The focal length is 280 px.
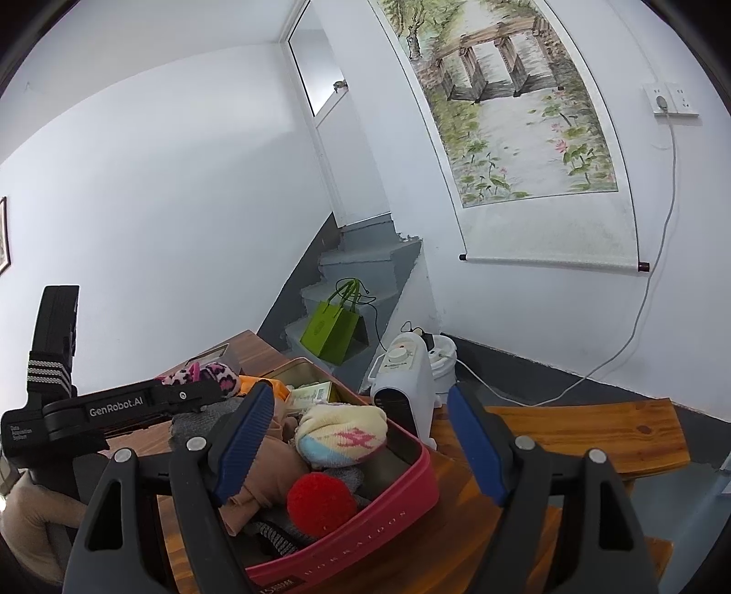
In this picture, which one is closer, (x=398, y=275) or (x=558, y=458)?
(x=558, y=458)

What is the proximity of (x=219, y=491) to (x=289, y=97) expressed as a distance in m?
2.51

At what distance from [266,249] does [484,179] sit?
1.51 meters

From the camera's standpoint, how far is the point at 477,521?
0.14 meters

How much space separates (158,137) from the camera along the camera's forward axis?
4.309ft

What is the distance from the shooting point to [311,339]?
51.85 inches

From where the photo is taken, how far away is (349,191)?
1824 mm

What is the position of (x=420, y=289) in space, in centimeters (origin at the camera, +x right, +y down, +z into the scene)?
(30.9, -11.5, 140.3)

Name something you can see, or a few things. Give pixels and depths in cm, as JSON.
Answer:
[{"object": "cream sock", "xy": [343, 433], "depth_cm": 15.9}, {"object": "red pompom", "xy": [322, 502], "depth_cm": 12.3}]

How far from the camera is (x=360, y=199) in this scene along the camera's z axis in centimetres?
176.5

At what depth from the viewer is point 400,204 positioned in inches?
53.69

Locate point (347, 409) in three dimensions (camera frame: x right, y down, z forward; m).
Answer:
(-0.008, 0.067, 0.185)

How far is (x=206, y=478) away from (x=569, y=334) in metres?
1.09

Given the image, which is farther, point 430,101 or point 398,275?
point 398,275

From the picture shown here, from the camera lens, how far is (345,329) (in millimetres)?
1228

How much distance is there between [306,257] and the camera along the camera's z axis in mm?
2038

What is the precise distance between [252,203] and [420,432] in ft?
6.03

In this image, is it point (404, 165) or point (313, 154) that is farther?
point (313, 154)
